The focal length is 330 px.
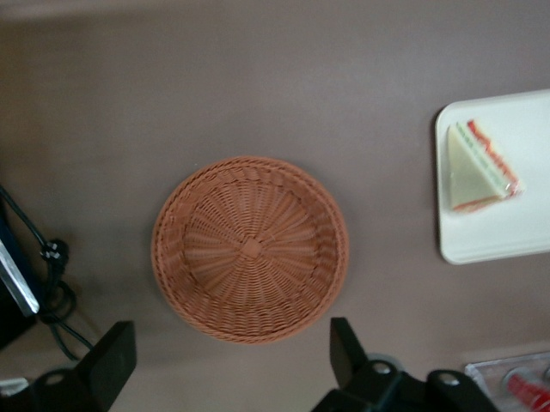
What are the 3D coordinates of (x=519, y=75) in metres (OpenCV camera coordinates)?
(0.377, -0.210, 0.517)

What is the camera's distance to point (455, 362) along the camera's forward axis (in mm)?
612

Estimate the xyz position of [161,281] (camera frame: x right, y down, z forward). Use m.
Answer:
(-0.178, 0.110, 0.513)

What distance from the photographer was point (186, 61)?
499mm

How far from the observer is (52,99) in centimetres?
50.2

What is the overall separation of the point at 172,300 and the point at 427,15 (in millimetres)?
583

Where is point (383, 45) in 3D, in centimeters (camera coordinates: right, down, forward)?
(16.1, -25.1, 50.4)

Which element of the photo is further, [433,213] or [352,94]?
[433,213]

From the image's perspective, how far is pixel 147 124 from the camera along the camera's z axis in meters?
0.514

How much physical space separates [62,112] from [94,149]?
7.2cm

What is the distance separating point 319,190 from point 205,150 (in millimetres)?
189

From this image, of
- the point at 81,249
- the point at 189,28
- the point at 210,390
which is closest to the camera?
the point at 189,28

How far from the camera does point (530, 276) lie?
584mm

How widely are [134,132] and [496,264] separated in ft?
2.114

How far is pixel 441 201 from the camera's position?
0.550 m

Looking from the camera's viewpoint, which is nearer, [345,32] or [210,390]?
[345,32]

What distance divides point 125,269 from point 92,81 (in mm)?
302

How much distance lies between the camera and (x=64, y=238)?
1.782 feet

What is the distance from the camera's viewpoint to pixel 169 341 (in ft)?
1.916

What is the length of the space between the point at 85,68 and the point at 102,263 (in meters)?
0.308

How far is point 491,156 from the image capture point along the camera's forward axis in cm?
52.8

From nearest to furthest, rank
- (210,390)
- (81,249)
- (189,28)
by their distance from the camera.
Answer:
(189,28), (81,249), (210,390)

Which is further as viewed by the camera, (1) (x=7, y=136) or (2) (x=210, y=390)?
(2) (x=210, y=390)
